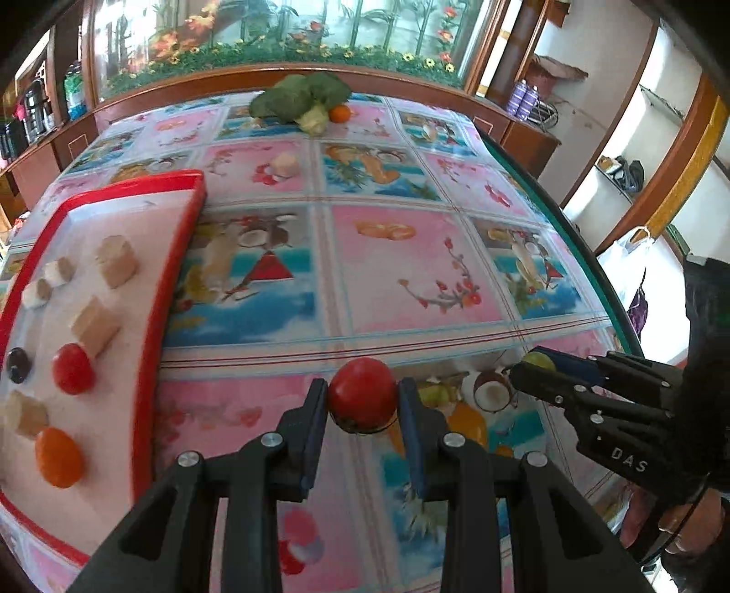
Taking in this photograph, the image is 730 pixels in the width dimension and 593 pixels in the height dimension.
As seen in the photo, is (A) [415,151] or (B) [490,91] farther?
(B) [490,91]

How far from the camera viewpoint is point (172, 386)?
0.130m

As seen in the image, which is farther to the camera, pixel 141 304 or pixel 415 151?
pixel 415 151

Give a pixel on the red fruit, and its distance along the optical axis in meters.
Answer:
(362, 400), 0.105 meters

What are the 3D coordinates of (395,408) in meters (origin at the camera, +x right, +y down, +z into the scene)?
(0.014, 0.039, 0.110)

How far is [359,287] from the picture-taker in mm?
191

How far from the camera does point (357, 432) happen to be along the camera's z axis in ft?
0.360

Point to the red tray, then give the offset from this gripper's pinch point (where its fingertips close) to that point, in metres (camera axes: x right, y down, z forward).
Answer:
[177,255], offset (-0.119, -0.073, 0.020)

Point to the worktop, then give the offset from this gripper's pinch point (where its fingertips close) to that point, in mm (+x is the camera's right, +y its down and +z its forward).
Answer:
[411, 255], offset (40, -82, 87)

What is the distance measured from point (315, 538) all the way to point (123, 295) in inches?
7.74

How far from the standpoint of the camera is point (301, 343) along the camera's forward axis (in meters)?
0.161

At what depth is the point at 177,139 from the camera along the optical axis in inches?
10.85

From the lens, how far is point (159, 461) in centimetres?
10.5

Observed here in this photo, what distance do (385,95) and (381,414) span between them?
51.41 inches

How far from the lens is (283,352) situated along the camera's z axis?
0.156 metres

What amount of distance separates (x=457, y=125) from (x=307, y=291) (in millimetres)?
478

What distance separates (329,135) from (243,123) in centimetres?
13.7

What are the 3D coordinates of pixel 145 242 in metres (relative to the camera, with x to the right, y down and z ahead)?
(-0.176, -0.058, 0.173)

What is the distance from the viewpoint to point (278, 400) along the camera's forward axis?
0.140 meters

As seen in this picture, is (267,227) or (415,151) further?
(415,151)
